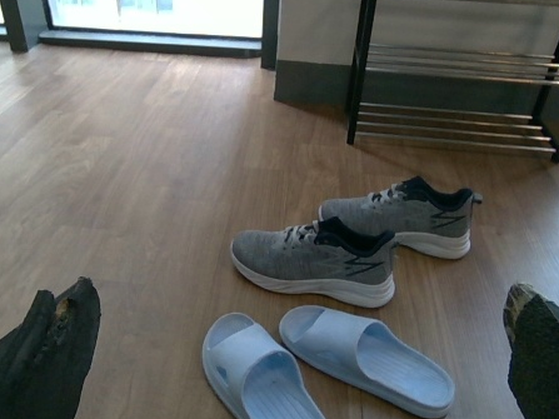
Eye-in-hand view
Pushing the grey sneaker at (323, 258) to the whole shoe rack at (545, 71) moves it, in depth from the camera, farther
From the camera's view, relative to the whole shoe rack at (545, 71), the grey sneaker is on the left.
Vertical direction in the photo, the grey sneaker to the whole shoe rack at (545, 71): up.
